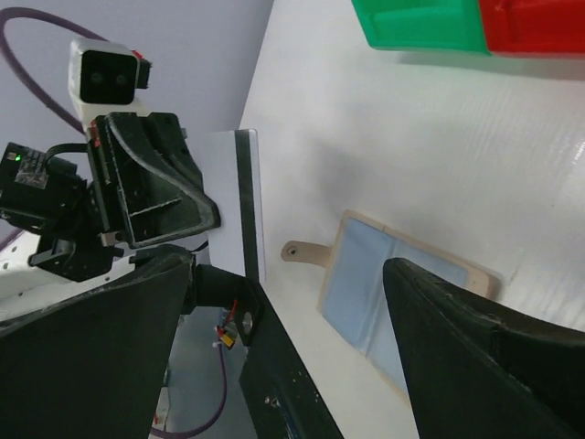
(1) Is the surface at <314, 21> nearer than 40 inches to the camera or not?
Solution: Yep
(2) What's the camera's distance to the surface at <400, 49>, in inches?
Solution: 10.7 inches.
(3) The surface at <435, 120> is how far from the camera, in inches?
Solution: Close to 10.3 inches.
